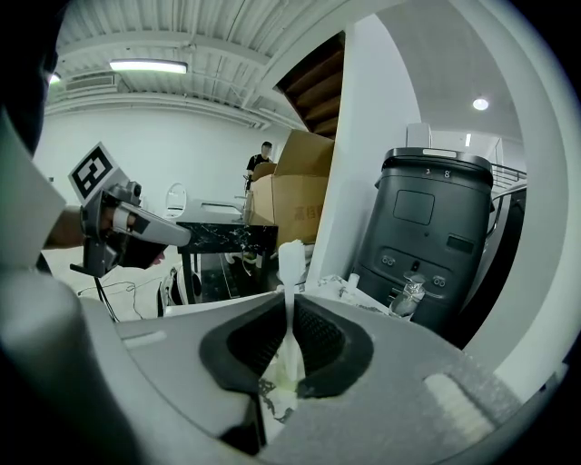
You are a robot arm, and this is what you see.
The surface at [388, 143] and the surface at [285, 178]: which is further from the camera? the surface at [388, 143]
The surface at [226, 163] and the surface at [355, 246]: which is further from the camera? the surface at [226, 163]
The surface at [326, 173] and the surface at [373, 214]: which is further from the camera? the surface at [326, 173]
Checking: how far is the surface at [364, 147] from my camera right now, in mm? ~688 millimetres
